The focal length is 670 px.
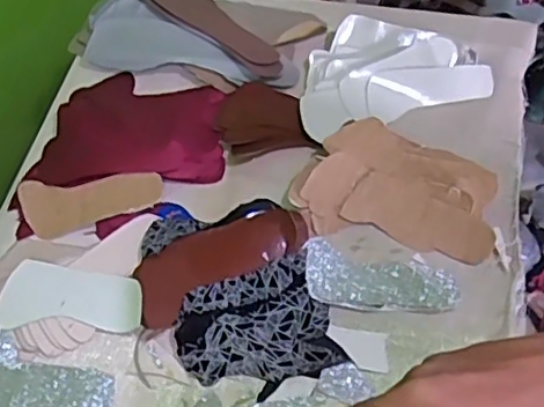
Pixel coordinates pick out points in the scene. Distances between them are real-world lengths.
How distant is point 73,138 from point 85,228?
12.6 cm

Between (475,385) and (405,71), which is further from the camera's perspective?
(405,71)

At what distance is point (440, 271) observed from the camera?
2.414 feet

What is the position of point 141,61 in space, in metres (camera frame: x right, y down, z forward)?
(-0.177, -0.192, 0.900)

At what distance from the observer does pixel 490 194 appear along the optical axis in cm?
75.6

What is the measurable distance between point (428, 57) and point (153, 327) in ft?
1.616

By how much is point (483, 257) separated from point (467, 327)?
0.083 metres

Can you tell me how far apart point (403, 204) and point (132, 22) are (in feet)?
1.458

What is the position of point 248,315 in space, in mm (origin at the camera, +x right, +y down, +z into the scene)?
(-25, 117, 702)

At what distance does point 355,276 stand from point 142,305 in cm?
22.9

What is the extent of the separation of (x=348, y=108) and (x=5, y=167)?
2.351 ft

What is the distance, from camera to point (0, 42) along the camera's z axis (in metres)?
1.157

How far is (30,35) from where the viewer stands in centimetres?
117.6

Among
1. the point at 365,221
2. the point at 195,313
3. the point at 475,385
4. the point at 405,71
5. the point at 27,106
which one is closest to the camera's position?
the point at 475,385

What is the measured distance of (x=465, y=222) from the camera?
74.9 cm

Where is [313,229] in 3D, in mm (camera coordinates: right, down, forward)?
(48, 30, 778)

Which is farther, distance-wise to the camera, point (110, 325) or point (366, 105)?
point (366, 105)

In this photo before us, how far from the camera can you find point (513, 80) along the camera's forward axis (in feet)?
2.993

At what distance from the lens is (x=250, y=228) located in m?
0.729

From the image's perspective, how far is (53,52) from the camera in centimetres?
121.2

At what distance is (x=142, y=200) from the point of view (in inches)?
31.12

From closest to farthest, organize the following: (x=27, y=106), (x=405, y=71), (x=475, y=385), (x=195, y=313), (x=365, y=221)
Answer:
(x=475, y=385), (x=195, y=313), (x=365, y=221), (x=405, y=71), (x=27, y=106)

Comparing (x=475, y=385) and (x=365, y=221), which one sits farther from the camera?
(x=365, y=221)
